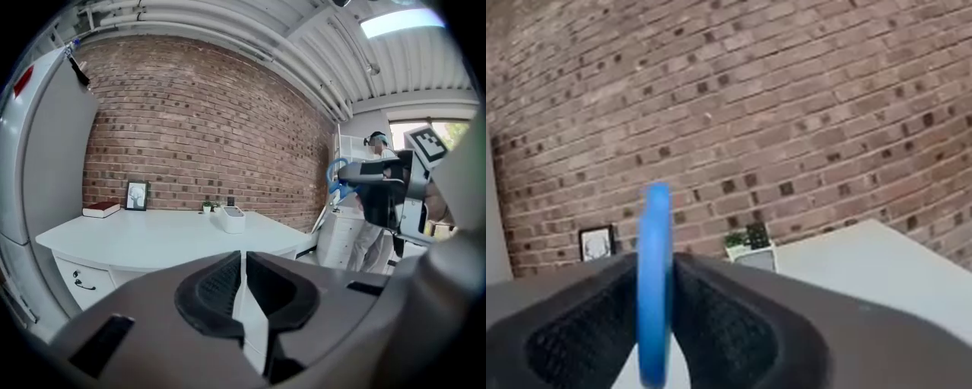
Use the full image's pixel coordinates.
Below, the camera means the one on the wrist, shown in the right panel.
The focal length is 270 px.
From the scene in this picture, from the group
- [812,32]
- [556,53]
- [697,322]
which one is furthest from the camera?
[556,53]

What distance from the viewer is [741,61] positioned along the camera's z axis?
0.903m

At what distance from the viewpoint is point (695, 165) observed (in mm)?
955

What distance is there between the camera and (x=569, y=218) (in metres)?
1.021

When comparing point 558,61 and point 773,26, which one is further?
point 558,61

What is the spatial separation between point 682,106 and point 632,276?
0.908 m

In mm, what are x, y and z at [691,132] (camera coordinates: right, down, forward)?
(-127, -214, 943)

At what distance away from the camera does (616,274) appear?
9.4cm

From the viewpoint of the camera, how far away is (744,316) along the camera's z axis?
0.079 m

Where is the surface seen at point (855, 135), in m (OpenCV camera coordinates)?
(0.426, -0.176, 0.904)

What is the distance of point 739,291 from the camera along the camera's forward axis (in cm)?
8.8

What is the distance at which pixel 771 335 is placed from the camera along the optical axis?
0.069 metres

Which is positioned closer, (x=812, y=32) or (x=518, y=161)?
(x=812, y=32)

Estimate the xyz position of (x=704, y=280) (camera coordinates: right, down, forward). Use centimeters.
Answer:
(-0.8, 2.9, 9.6)

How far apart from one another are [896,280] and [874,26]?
83.1 cm

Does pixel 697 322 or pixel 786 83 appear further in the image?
pixel 786 83

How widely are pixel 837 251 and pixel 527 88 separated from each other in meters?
1.382

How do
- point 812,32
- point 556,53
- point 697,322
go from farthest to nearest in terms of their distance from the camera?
point 556,53, point 812,32, point 697,322

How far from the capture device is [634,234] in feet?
3.285

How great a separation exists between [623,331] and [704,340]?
31mm

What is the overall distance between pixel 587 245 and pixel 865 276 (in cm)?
91.3

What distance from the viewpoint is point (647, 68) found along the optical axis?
930mm

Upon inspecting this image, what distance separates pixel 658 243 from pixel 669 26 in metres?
1.055
